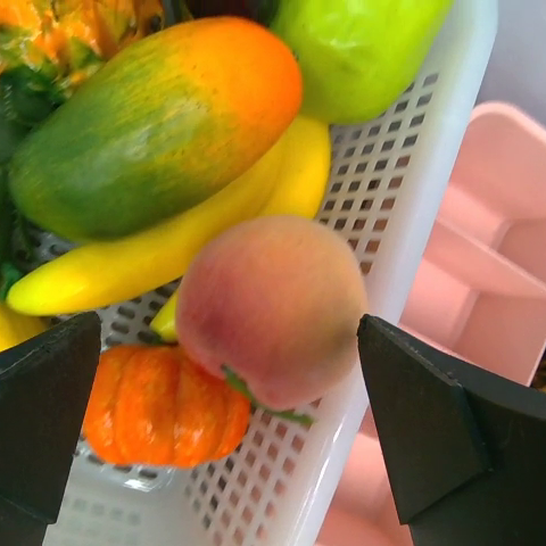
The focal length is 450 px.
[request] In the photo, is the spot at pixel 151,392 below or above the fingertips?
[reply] below
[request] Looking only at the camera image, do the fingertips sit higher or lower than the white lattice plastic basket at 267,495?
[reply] higher
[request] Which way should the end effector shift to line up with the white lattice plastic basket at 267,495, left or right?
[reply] right
